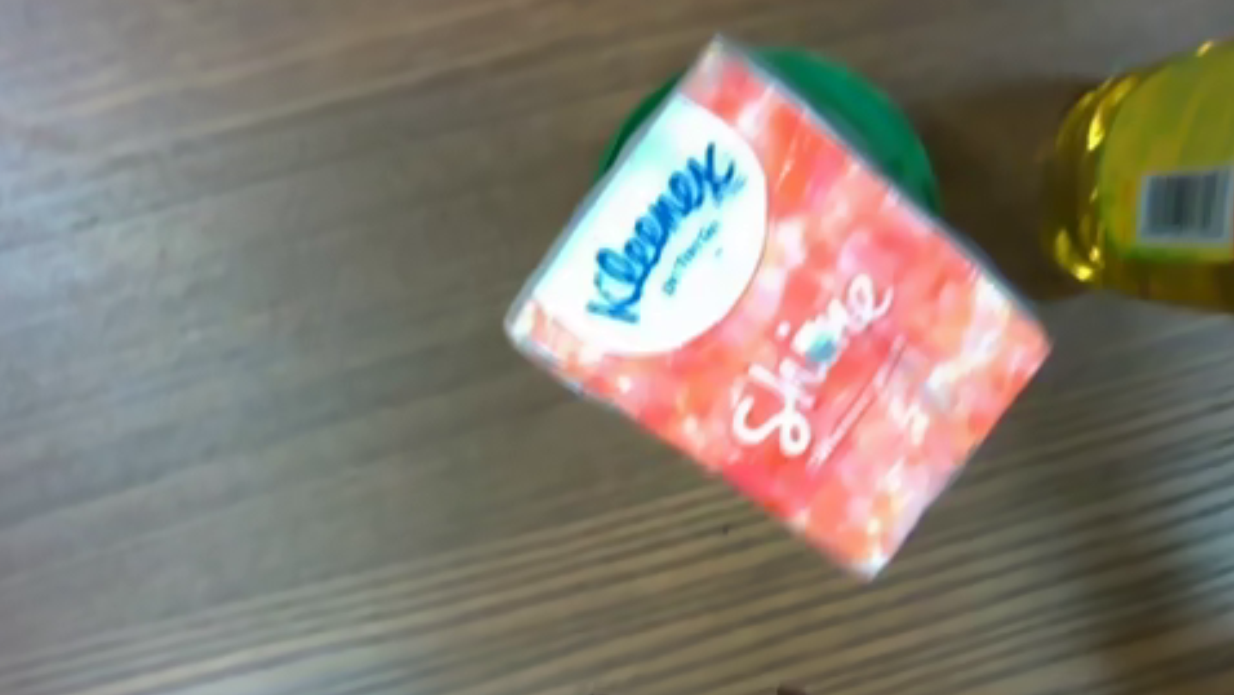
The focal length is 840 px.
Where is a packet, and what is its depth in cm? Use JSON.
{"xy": [755, 300], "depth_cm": 12.7}
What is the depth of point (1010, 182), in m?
0.24
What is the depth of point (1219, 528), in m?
0.28
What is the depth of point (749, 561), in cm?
26.0
